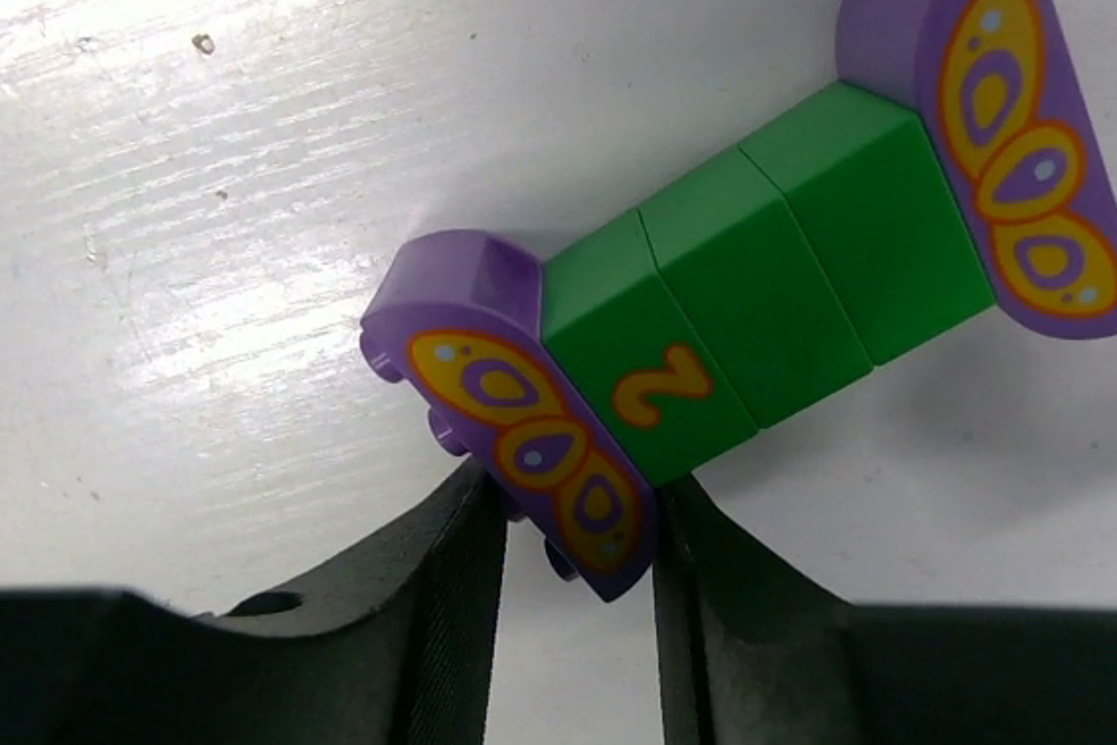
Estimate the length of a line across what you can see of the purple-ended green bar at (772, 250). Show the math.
Real size ≈ 10.2 cm
Edges: (432, 428), (1080, 91)
Size in pixels = √((1080 − 432)² + (428 − 91)²) = 730 px
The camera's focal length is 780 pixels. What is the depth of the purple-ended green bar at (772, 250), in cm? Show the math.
Distance = focal length × real size / size in pixels = 780 × 10.2 / 730 = 10.9 cm
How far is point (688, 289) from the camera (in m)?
0.11
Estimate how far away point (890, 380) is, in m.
0.15
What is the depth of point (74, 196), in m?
0.12
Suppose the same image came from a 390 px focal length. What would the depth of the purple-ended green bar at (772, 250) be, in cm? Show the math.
Distance = focal length × real size / size in pixels = 390 × 10.2 / 730 = 5.4 cm
